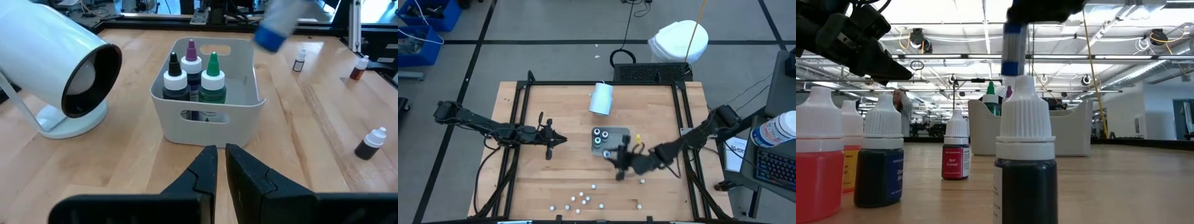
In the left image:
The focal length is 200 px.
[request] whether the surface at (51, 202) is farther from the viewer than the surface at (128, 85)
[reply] No.
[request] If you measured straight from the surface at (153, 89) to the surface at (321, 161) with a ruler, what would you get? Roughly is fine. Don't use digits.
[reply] Nine inches.
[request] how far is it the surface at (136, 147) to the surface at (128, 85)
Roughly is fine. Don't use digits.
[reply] Six inches.
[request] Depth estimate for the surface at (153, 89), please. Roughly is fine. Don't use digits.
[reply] Nine inches.
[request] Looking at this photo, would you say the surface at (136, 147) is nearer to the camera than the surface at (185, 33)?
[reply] Yes.
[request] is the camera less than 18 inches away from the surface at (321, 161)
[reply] Yes.
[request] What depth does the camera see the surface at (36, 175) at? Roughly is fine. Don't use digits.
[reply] Nine inches.
